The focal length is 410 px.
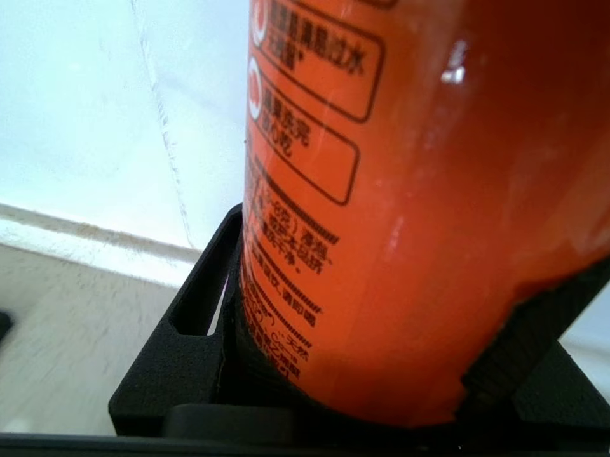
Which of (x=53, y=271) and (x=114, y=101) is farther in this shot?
(x=53, y=271)

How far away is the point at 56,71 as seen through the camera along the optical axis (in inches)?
8.44

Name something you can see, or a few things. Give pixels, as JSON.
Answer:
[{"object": "bottle", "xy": [433, 191]}]

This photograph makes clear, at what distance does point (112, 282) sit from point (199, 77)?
22.9cm

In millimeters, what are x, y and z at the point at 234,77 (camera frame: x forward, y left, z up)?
(197, 34, 73)

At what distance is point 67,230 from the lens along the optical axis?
1.102 ft

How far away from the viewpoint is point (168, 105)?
0.22 meters

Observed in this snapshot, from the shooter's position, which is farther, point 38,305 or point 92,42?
point 38,305

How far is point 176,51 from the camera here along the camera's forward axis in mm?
192

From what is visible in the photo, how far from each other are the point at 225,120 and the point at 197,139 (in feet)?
0.08

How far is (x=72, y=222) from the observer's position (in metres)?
0.33

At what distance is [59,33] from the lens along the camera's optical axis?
0.643 ft

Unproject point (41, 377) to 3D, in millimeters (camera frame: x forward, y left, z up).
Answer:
(298, 195, -110)

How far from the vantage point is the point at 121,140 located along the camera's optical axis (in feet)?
0.81

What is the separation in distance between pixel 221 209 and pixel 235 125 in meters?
0.07

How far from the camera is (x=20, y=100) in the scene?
236 mm

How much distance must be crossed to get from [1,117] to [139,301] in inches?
6.70
